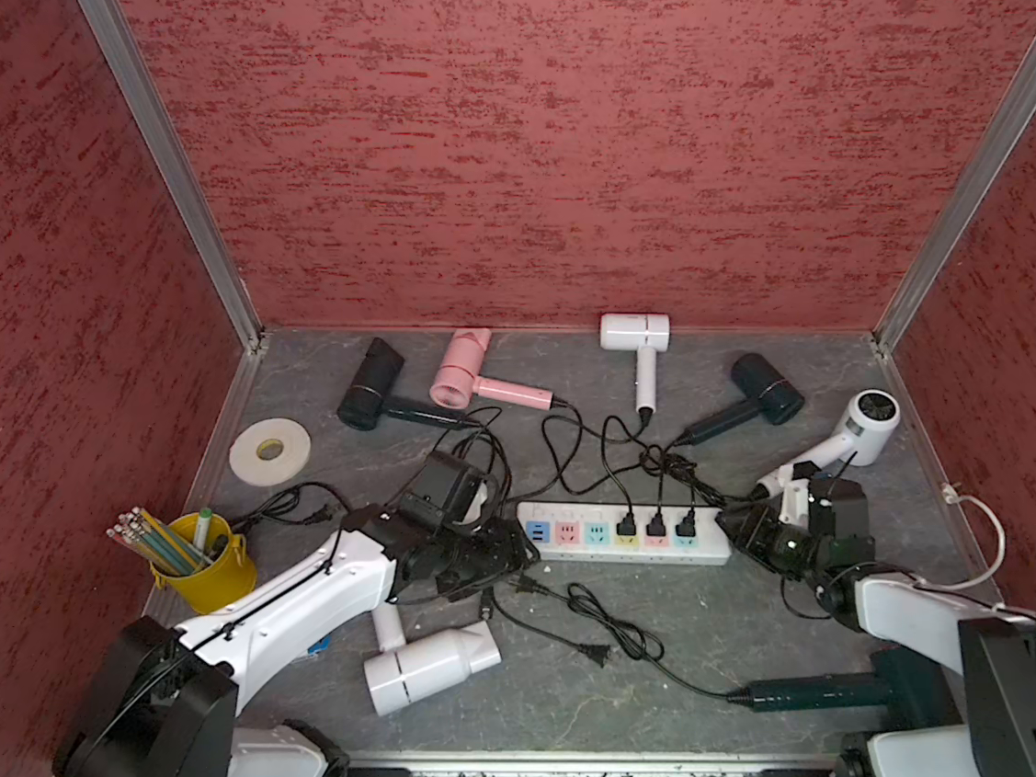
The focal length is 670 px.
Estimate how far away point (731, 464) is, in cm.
105.3
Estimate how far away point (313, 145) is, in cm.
97.6
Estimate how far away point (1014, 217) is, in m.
0.950
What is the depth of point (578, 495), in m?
1.023
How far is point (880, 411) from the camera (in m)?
0.991
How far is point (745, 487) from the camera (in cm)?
102.3
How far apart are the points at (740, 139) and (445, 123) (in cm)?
42.6
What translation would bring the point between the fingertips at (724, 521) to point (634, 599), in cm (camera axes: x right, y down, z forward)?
-13.0, 10.2, -2.3
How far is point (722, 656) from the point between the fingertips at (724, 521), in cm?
17.8
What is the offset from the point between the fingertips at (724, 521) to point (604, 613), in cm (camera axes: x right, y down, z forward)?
-17.4, 11.5, -4.5
